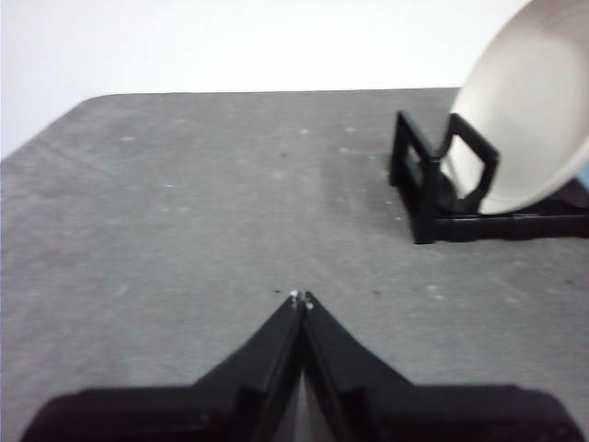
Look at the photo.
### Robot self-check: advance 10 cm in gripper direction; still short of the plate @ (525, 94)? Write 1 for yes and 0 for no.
1

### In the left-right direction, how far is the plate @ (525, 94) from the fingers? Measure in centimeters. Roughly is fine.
right 21 cm

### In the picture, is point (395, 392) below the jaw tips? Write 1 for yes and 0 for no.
1

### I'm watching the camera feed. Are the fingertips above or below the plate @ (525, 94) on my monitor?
below

